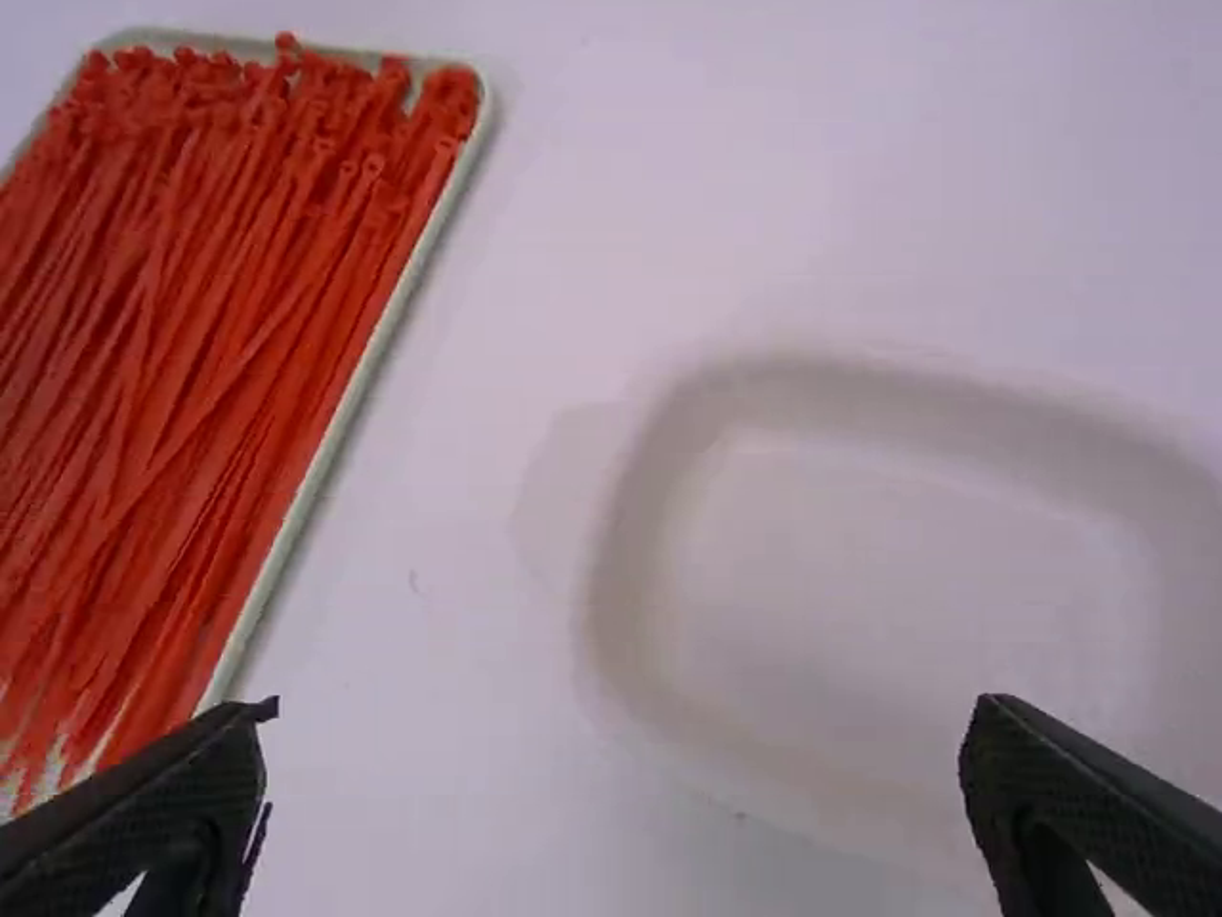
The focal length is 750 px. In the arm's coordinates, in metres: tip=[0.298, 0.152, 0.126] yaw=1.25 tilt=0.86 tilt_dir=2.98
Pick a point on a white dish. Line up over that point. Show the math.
White dish: at (846, 545)
Going straight down, the gripper lands at: (703, 758)
Gap right in the picture: about 0.050 m
Gap up in the picture: about 0.068 m
Picture right, in the arm's axes = (cos(yaw), sin(yaw)) = (cos(1.25), sin(1.25)) = (0.315, 0.949)
Picture up, in the arm's axes = (-sin(yaw), cos(yaw)) = (-0.949, 0.315)
Move = gap right * picture right + gap up * picture up = 0.050 * (0.315, 0.949) + 0.068 * (-0.949, 0.315) = (-0.049, 0.069) m
Target = tip + move = (0.298, 0.152) + (-0.049, 0.069) = (0.249, 0.221) m
Distance to move = sqrt((-0.049)^2 + 0.069^2) = 0.085 m
Lined up to begin with (within 0.02 m)? 0.085 >= 0.02, so no
